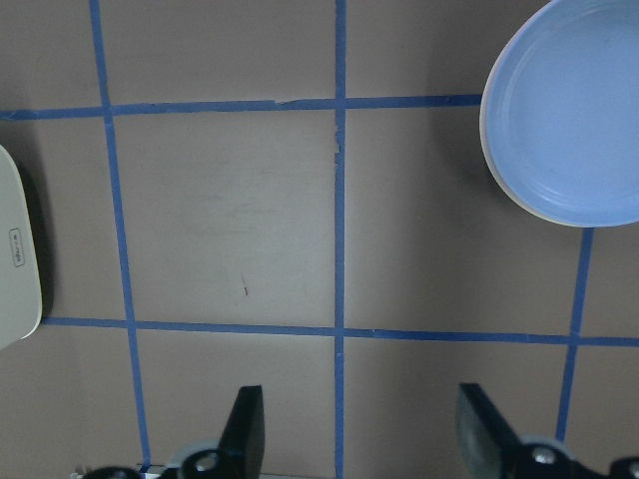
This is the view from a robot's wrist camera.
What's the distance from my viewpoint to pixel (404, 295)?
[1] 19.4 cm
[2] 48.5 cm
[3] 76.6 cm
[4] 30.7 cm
2
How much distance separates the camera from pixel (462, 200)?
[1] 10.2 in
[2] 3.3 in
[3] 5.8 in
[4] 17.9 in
4
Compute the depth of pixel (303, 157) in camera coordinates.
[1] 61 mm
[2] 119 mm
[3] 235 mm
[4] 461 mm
4
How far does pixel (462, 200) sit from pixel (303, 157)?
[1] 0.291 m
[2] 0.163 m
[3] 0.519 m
2
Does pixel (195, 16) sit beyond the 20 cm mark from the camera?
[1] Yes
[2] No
1
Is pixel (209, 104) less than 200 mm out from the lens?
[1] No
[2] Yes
1
